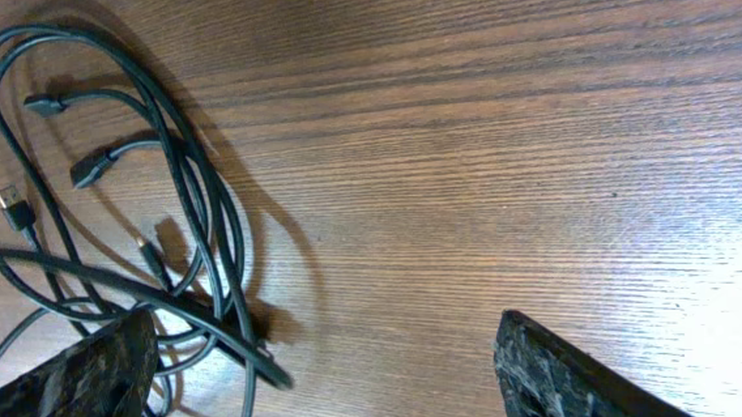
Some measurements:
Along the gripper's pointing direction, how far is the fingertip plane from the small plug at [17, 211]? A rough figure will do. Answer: 20 cm.
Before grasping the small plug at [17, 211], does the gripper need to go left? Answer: Yes.
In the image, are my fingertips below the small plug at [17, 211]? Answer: Yes.
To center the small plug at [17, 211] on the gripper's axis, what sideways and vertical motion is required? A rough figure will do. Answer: Left 23 cm and down 7 cm.
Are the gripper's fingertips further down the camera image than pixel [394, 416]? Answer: No.
